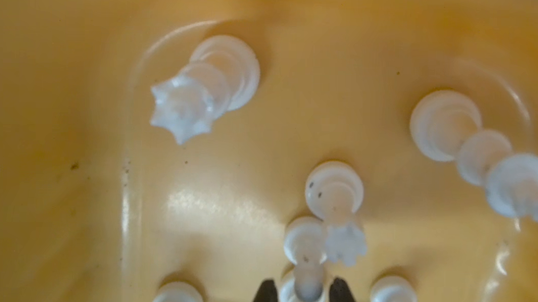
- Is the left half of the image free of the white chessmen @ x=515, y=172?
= yes
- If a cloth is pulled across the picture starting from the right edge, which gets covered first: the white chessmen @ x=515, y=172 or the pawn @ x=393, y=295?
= the white chessmen
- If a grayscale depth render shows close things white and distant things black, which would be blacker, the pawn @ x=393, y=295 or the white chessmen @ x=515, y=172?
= the pawn
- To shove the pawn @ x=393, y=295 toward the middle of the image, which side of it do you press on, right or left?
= right
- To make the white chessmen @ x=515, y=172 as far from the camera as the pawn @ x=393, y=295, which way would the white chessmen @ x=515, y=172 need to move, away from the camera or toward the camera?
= away from the camera
